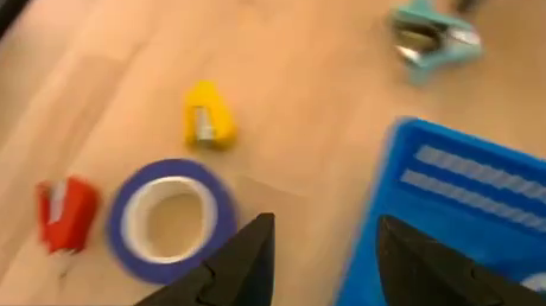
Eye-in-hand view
[request] Seen from the wrist camera, if a straight sideways move brings the gripper against the blue tape roll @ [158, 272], which side of the blue tape roll, right or left, stays untouched?
[reply] left
[request] If the arm jogs its gripper a bit to the left in the camera image, does that move it away from or toward the blue tape roll?
[reply] toward
